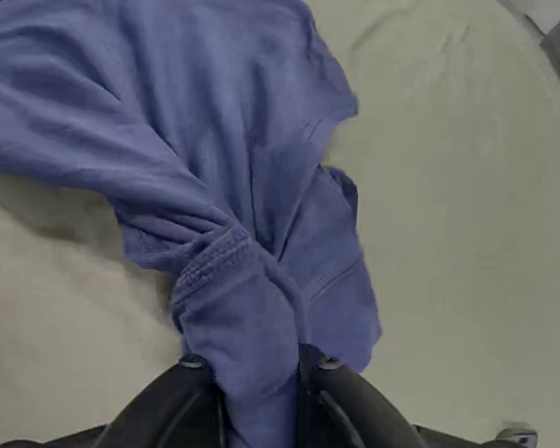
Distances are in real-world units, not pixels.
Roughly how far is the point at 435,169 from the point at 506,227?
96 mm

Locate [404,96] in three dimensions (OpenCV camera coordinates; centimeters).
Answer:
(10.9, -11.0, 23.2)

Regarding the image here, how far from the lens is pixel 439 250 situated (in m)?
0.189

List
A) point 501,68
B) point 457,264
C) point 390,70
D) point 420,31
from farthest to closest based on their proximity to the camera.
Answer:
point 501,68 > point 420,31 > point 390,70 > point 457,264

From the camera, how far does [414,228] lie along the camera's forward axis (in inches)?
7.40

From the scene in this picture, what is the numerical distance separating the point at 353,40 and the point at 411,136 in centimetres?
10.8

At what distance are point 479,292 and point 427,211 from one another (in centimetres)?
7.6

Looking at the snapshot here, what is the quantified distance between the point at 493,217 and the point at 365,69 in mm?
169

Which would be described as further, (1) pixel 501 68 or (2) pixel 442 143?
(1) pixel 501 68

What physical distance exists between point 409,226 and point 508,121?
0.267m

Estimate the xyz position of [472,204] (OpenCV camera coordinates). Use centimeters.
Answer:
(15.9, -1.6, 21.5)

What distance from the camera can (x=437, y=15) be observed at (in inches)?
13.61

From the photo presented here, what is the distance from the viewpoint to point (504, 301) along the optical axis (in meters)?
0.196

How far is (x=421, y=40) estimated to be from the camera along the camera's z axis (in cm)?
28.8

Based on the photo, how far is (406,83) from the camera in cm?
24.0

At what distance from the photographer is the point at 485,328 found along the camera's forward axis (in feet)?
0.604

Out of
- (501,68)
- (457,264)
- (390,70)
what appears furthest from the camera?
(501,68)

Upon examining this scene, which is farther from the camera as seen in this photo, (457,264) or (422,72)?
(422,72)

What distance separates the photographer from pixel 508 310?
0.641ft

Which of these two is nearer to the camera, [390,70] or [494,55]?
[390,70]

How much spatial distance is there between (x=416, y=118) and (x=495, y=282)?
5.84 inches

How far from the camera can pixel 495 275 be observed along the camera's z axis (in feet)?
0.656

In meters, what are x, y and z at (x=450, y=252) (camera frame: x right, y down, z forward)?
(0.121, 0.020, 0.191)
